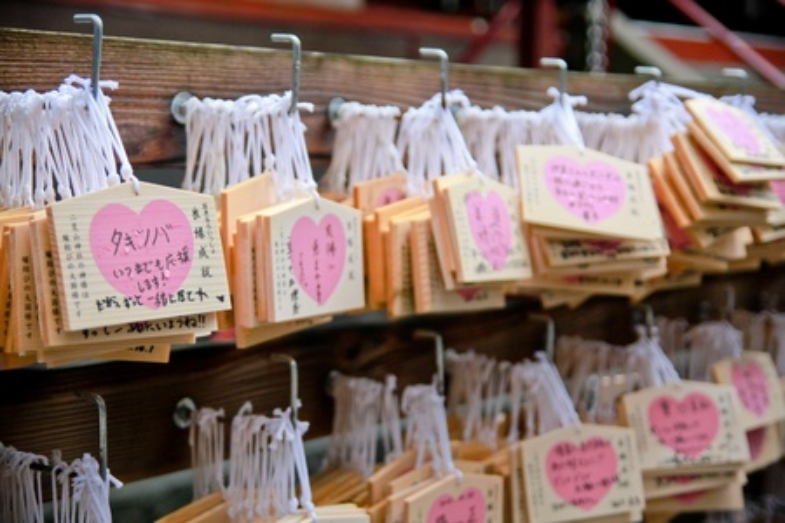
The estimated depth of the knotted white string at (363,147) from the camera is 1.35 metres.
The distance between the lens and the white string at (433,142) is 1.36 metres.
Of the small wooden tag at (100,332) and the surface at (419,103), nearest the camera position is the small wooden tag at (100,332).
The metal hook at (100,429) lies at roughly 1.16 metres from the camera.
